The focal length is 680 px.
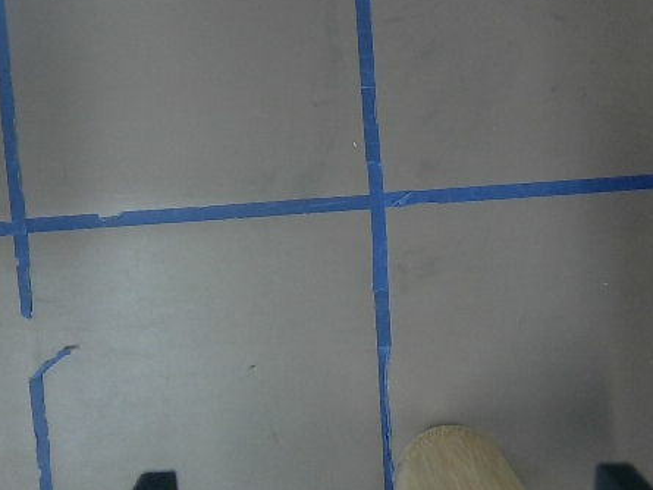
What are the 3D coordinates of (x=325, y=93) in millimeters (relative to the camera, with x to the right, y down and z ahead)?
(-1, -102, 459)

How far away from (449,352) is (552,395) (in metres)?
0.08

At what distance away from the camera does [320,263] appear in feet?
1.55

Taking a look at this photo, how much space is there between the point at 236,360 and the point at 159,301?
0.07m

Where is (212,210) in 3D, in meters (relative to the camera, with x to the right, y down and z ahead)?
(-0.078, -0.024, 0.468)

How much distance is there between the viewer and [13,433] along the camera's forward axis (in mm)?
485

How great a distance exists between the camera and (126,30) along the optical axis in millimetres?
455

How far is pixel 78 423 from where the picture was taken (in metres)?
0.48

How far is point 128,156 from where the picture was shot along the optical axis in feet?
1.52

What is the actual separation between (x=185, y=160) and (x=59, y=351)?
0.16 metres

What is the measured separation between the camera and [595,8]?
1.482 feet

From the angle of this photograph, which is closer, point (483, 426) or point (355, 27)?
point (355, 27)

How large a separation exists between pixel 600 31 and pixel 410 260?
199mm

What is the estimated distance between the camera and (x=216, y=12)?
1.486ft

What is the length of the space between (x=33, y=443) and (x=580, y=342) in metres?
0.39

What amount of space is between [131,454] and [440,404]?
0.728ft

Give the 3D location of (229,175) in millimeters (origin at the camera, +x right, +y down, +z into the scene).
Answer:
(-66, -48, 465)

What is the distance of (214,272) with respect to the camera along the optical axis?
47.2 cm

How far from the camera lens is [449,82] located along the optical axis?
1.502 ft
